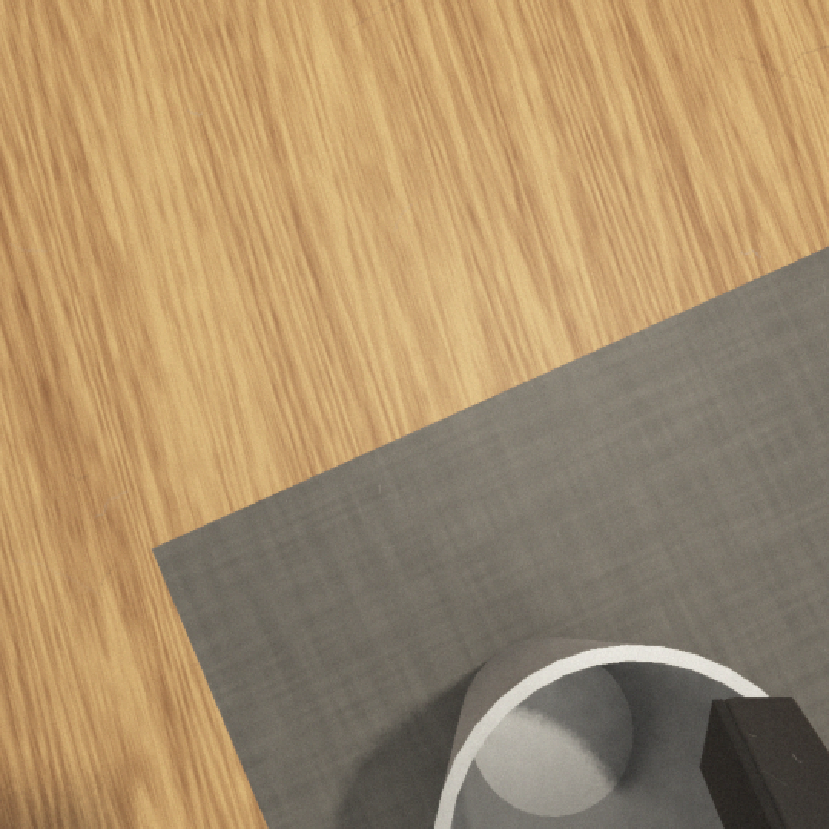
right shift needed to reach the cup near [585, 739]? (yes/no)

yes

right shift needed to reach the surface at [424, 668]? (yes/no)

yes

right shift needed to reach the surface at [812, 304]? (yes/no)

yes

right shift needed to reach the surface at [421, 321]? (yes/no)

yes

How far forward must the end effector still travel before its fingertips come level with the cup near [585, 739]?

13.3 centimetres

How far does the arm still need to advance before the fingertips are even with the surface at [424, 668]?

14.8 centimetres

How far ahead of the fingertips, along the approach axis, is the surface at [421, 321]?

20.5 centimetres

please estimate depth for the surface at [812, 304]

30.5 centimetres

